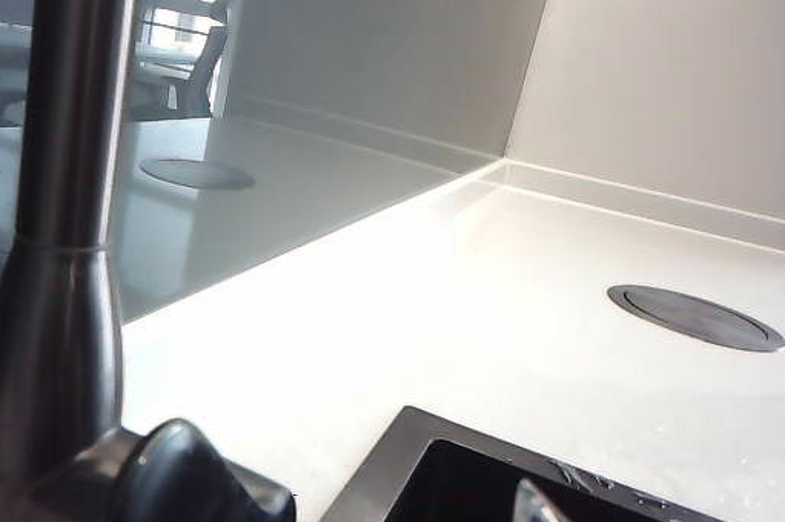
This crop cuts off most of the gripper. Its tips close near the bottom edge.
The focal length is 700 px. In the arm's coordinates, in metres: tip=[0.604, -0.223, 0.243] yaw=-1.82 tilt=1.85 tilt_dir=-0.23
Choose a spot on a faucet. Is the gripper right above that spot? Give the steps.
Faucet: pixel (65, 171)
Spot straight below the gripper: below the image
Error right in the image ≈ -0.053 m
Error up in the image ≈ 0.088 m
Image right, in the arm's axes = (cos(yaw), sin(yaw)) = (cos(-1.82), sin(-1.82)) = (-0.247, -0.969)
Image up, in the arm's axes = (-sin(yaw), cos(yaw)) = (0.969, -0.247)
Move = error right × image right + error up × image up = -0.053 × (-0.247, -0.969) + 0.088 × (0.969, -0.247) = (0.098, 0.030) m
Target = tip + move = (0.604, -0.223) + (0.098, 0.030) = (0.702, -0.193) m
Distance to move = √(0.098² + 0.030²) = 0.102 m
Lined up (within 0.02 m)? 0.102 ≥ 0.02, so no
